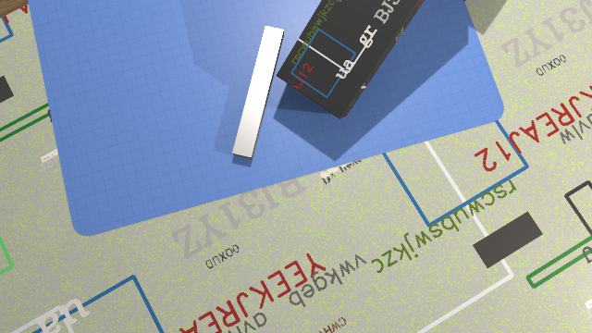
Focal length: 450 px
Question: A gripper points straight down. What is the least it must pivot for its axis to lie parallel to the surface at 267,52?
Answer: Approx. 90°

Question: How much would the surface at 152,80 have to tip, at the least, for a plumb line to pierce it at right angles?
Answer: Approx. 0°

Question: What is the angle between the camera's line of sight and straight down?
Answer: Approx. 10°

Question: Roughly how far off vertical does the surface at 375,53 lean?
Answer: Approx. 66°

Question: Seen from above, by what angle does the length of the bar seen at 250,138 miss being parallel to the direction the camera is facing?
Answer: Approx. 14°

